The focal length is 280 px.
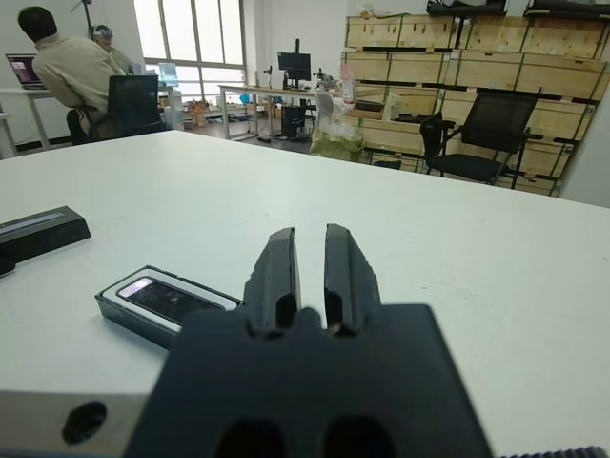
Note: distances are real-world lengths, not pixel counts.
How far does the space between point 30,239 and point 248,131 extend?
4.403 metres

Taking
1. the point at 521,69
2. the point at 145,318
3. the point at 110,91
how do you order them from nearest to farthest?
1. the point at 145,318
2. the point at 110,91
3. the point at 521,69

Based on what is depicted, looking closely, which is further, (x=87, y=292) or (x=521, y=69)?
(x=521, y=69)

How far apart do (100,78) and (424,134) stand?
2.296 m

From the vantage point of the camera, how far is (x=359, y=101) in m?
2.811

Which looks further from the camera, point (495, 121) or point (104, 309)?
point (495, 121)

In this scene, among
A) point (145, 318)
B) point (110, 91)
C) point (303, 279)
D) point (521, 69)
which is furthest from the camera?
point (521, 69)

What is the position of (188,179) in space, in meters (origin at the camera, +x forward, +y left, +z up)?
(0.533, 0.239, 0.123)

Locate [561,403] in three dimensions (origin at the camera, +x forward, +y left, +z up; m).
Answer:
(0.179, -0.161, -0.103)

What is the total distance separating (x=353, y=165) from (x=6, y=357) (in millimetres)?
653

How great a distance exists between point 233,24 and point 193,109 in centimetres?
173.5

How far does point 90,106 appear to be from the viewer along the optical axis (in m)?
1.867

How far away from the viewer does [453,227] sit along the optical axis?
1.337ft

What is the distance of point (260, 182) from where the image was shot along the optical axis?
0.543 meters

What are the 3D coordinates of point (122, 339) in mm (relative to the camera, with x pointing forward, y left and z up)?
(205, 141, -69)

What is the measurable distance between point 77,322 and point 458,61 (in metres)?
2.972

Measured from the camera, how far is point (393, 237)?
1.221 ft

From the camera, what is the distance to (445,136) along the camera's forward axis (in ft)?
7.002

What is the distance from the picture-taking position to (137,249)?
1.029ft

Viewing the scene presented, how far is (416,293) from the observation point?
0.893 ft

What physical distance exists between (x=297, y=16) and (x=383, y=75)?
6.743 ft

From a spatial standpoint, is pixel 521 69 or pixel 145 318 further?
pixel 521 69

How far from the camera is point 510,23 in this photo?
212.2 cm
